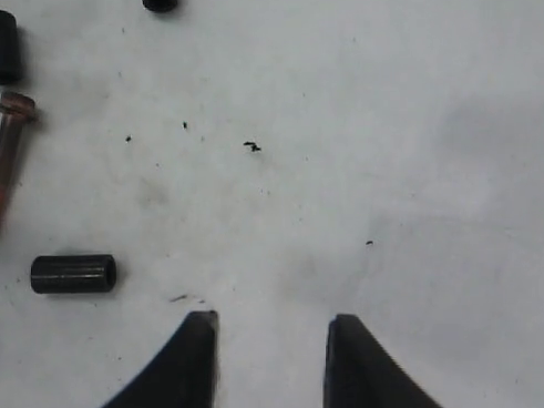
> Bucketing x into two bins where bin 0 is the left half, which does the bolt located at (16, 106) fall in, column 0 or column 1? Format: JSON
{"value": "column 0"}
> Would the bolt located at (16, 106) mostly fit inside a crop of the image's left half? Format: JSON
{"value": "yes"}
